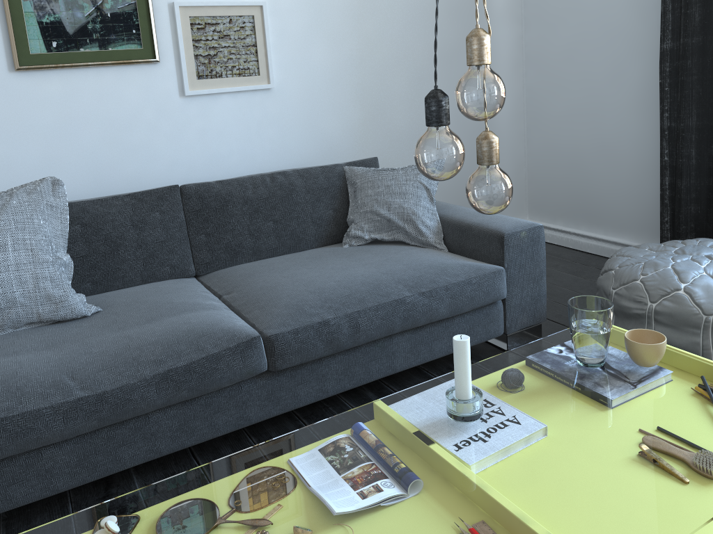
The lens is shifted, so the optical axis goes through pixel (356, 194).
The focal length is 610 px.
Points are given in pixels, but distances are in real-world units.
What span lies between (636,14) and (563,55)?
495mm

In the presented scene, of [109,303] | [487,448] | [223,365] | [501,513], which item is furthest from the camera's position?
[487,448]

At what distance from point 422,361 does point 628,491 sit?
9.22 metres

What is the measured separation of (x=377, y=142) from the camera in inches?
130

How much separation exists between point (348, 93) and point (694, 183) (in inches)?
66.7

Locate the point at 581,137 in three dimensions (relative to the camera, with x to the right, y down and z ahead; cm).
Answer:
(128, -32, 347)

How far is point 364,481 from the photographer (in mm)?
10776

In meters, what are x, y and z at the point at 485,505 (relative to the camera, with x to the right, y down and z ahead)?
(2.13, 5.15, 10.12)

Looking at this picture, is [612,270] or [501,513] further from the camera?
[501,513]

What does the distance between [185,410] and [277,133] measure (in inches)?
61.8

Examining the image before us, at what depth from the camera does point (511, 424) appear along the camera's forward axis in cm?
1077

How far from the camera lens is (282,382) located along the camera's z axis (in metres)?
1.88

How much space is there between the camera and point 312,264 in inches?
94.1

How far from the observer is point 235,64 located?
2.86 metres

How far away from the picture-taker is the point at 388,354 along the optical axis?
81.7 inches

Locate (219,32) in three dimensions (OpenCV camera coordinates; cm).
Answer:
(-63, -74, 281)

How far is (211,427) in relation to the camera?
178cm

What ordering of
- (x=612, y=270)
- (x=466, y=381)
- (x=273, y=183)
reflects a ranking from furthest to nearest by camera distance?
(x=273, y=183)
(x=612, y=270)
(x=466, y=381)

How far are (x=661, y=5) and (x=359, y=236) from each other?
175cm

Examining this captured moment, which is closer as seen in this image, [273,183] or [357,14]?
[273,183]

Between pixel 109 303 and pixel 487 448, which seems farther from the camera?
pixel 487 448

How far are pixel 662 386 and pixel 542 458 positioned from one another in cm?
230

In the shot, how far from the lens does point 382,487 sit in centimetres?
1067
